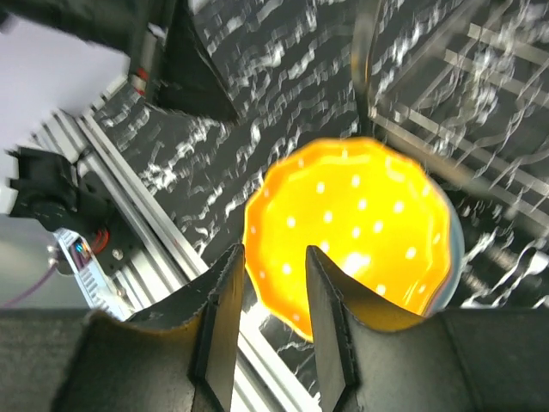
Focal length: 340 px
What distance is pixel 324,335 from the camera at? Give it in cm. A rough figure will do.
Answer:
approximately 9 cm
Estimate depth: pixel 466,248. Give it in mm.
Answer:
approximately 345 mm
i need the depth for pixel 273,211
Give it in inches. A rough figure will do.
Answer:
approximately 14 in
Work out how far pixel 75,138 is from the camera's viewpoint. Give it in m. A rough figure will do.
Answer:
approximately 0.64 m
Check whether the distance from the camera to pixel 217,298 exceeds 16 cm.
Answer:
no
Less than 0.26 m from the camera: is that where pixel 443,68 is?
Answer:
no
